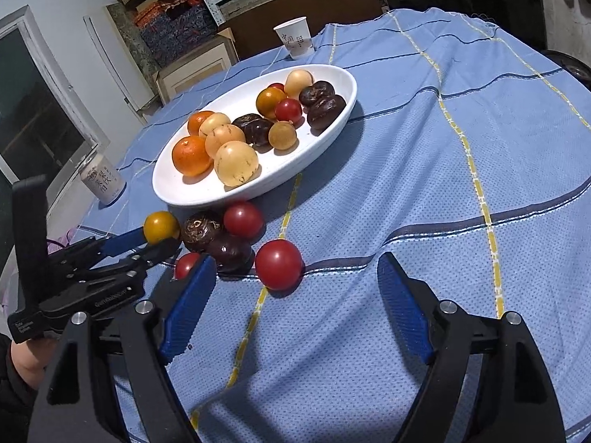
<question>Give your best guess for how wide the red tomato near (279, 264) is.</question>
<answer>1.2 inches</answer>
<question>i need the depth for the red tomato near (279, 264)</question>
<answer>5.5 inches</answer>
